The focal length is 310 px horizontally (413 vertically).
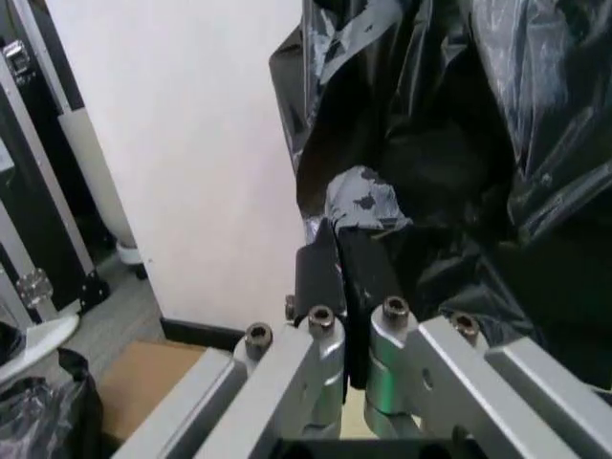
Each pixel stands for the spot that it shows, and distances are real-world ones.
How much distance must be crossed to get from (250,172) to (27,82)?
1.22m

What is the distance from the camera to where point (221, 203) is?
2.027ft

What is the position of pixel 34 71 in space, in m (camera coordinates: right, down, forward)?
(-1.043, -0.467, 1.195)

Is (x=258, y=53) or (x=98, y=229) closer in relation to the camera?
(x=258, y=53)

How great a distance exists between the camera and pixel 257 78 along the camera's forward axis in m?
0.49

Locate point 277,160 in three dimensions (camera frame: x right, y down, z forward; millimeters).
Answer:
(-44, -91, 528)

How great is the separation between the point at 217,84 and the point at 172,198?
0.24 m

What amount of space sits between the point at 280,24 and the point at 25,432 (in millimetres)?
706

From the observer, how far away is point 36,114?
1.22 m

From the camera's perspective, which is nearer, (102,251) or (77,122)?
(77,122)

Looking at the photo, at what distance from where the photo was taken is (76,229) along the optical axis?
107.2 centimetres

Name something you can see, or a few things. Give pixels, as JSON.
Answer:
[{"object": "garbage bag", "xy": [359, 206]}]

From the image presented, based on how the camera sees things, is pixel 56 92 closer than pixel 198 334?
No

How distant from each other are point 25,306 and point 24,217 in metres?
0.21

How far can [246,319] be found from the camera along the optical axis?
2.364 ft

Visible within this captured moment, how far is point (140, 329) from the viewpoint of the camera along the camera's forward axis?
3.137 ft

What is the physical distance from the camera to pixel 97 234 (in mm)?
1456

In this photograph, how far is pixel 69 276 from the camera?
1.07m
